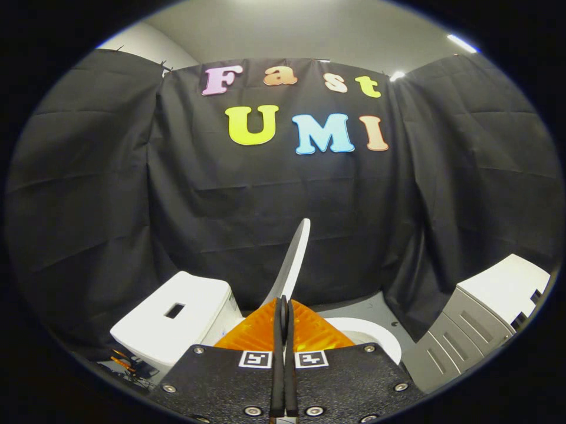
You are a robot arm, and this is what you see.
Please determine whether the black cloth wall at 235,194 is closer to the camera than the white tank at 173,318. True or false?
False.
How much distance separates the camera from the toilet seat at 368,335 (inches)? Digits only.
14.8
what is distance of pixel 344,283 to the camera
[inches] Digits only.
45.3
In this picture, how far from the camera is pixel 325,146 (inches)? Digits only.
43.1
